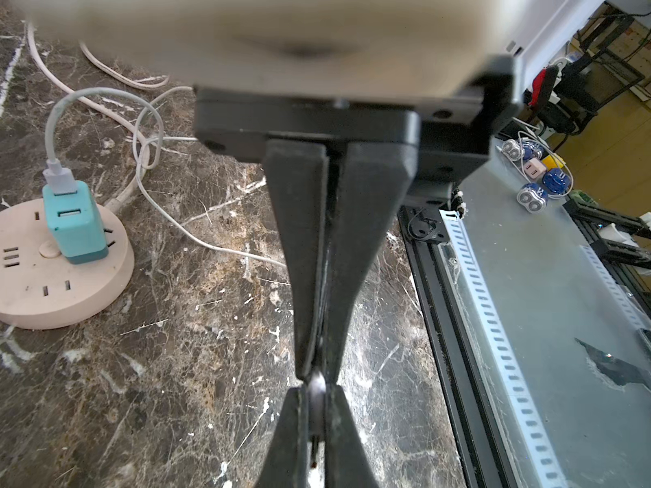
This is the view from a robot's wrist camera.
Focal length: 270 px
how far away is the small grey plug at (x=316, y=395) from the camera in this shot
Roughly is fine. Close to 9 centimeters.
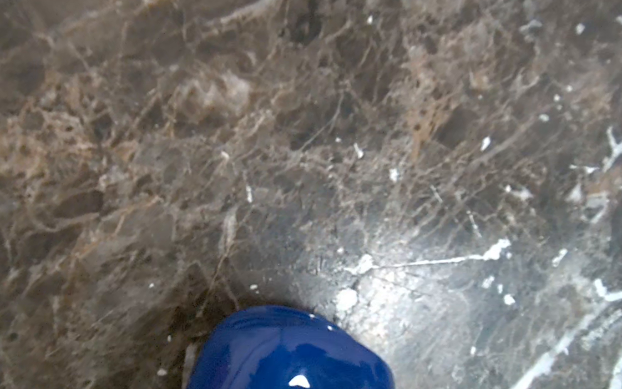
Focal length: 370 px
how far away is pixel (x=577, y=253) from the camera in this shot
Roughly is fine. Close to 15 centimeters.
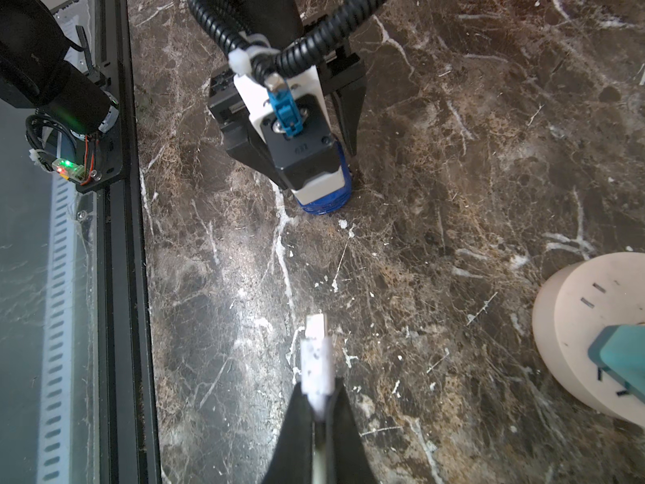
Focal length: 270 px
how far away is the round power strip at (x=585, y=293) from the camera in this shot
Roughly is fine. Close to 18 centimeters.
